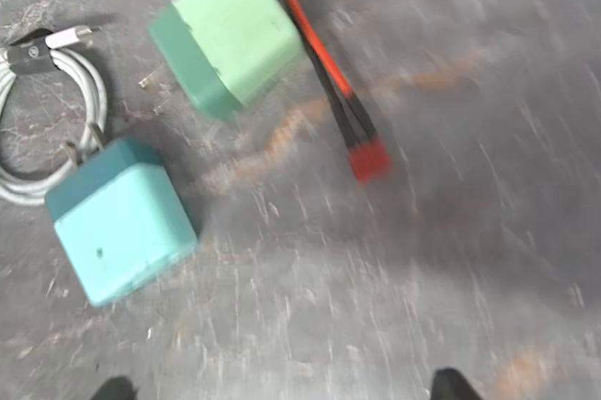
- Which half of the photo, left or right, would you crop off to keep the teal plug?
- Right
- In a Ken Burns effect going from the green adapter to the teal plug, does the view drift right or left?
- Left
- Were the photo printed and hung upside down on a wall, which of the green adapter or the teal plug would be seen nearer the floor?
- The green adapter
